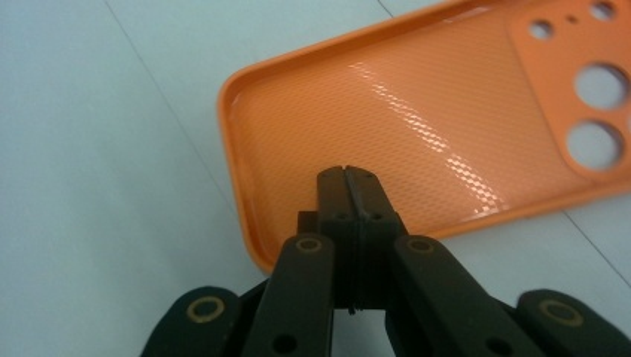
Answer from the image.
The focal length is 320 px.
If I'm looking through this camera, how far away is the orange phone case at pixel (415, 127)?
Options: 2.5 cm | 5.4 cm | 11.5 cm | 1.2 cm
11.5 cm
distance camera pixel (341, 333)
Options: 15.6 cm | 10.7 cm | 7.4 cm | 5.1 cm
10.7 cm
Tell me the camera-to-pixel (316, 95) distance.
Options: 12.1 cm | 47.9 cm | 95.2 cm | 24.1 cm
12.1 cm
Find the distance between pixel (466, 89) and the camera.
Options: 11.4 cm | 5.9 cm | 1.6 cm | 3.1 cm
11.4 cm
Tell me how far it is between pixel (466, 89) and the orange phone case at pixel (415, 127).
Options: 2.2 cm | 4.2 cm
2.2 cm
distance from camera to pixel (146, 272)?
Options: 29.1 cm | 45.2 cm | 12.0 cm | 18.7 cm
12.0 cm
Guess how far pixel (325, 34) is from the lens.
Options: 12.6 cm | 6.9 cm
12.6 cm
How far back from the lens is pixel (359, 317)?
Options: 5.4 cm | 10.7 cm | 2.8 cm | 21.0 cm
10.7 cm
